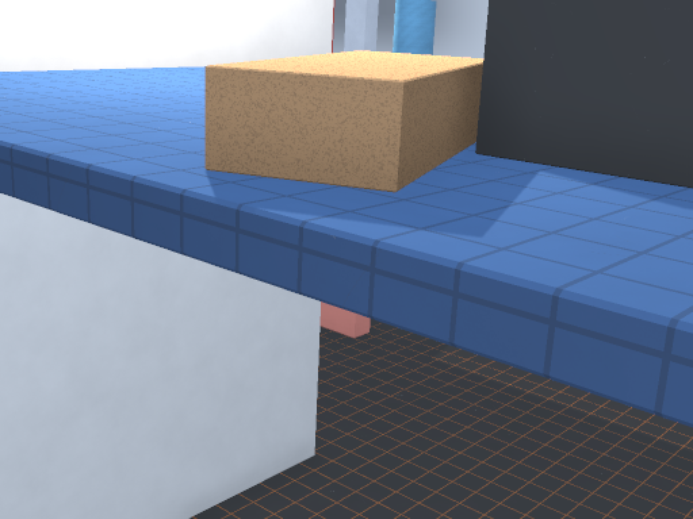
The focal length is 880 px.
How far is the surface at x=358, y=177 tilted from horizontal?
90°
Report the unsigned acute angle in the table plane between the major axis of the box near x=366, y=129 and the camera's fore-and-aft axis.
19°
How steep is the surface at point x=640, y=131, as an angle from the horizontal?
90°
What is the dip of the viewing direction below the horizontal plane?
16°
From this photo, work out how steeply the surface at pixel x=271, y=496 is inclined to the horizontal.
0°
